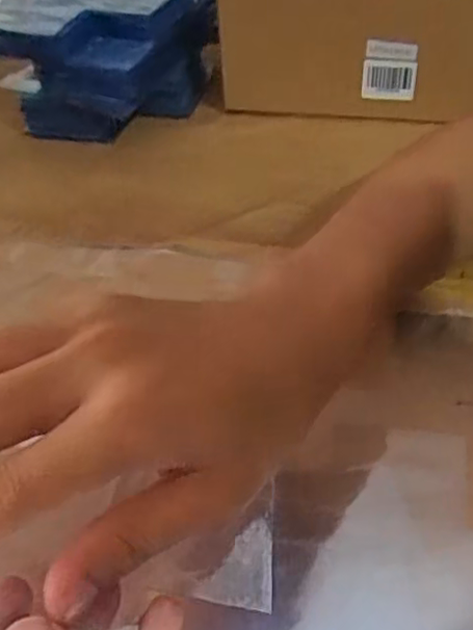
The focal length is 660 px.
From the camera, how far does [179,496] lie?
0.718 feet

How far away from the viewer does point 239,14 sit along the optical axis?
1.610 feet

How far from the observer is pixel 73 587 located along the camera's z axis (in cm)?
20.9

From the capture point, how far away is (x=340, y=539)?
0.887ft

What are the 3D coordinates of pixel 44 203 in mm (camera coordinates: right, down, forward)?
(-125, -75, 465)

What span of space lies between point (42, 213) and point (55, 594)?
0.300 m

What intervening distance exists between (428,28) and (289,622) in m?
0.417

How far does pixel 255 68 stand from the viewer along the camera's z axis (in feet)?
1.720

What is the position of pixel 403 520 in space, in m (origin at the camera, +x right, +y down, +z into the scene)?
(0.071, 0.087, 0.272)

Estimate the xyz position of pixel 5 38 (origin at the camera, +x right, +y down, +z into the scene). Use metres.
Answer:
(-0.157, -0.192, 0.490)

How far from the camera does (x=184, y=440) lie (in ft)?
0.681

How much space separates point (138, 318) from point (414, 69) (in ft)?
1.226

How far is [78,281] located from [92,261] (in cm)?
1.8

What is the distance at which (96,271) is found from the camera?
15.94 inches

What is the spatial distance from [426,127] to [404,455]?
33.2 centimetres

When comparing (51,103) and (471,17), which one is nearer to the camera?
(471,17)

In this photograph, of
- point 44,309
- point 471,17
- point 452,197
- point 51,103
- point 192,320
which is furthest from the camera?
point 51,103

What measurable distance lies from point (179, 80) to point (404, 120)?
0.618 feet

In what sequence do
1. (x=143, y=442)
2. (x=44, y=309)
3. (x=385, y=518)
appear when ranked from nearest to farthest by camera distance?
(x=143, y=442) < (x=385, y=518) < (x=44, y=309)

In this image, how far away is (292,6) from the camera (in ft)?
1.571

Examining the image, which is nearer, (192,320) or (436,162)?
(192,320)

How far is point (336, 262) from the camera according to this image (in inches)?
11.46

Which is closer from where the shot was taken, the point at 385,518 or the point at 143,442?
the point at 143,442
